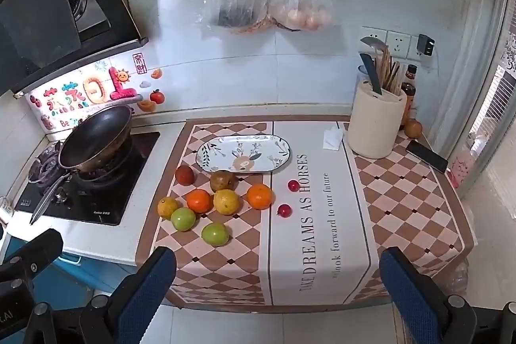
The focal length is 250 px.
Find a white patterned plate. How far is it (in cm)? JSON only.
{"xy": [260, 153], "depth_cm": 73.3}
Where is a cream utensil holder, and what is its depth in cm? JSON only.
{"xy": [377, 115], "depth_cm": 60.9}
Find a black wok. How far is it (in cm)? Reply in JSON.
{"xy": [91, 146], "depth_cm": 69.7}
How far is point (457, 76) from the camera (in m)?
0.597
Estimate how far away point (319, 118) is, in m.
0.862
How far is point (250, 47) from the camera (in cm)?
68.7
